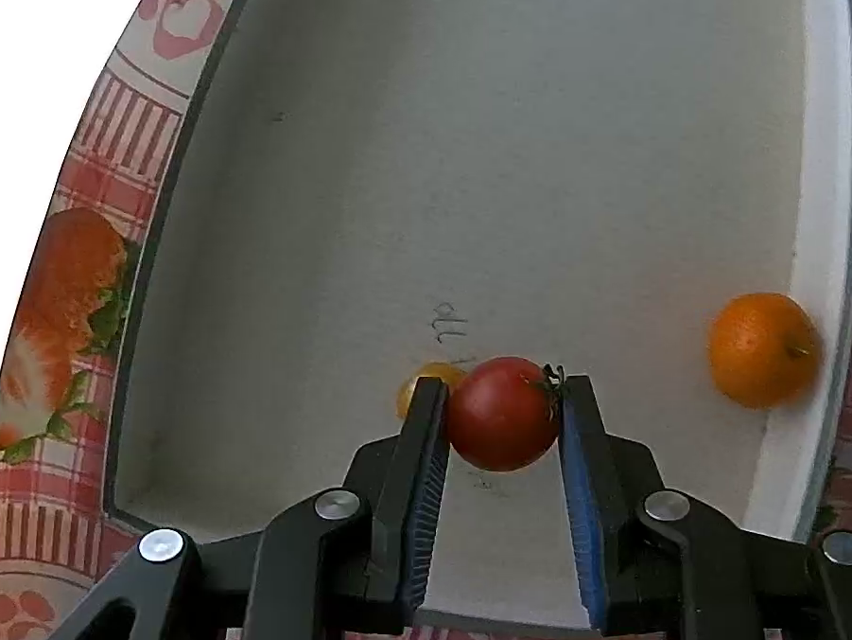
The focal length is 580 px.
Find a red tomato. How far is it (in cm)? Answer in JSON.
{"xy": [500, 415], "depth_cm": 11.7}
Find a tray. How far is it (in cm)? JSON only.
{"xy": [532, 81], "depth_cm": 19.9}
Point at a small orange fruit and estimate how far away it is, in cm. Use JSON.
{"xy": [763, 342], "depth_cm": 16.6}
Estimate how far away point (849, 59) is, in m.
0.190
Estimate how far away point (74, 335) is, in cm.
15.5
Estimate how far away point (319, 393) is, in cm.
17.3
